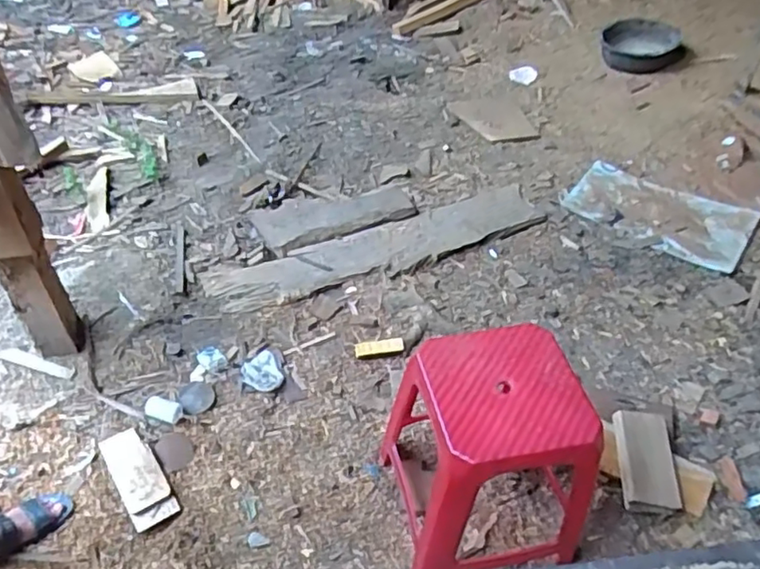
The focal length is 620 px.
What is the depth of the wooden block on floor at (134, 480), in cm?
145.1
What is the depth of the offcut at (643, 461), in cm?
140.4
